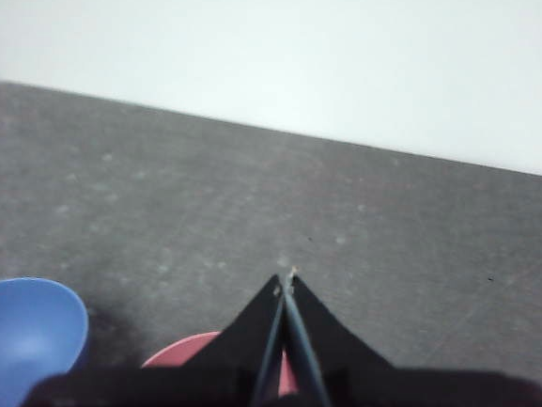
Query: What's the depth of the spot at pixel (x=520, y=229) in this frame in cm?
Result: Roughly 58.7 cm from the viewpoint.
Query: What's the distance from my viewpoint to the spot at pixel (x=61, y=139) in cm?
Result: 75.0 cm from the camera.
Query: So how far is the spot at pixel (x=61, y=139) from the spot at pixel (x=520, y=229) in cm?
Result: Estimated: 74.6 cm.
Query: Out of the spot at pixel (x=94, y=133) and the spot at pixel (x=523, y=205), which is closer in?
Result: That would be the spot at pixel (x=523, y=205).
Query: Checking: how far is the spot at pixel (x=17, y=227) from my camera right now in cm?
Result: Maybe 56.1 cm.
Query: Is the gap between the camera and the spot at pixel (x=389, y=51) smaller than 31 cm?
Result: No
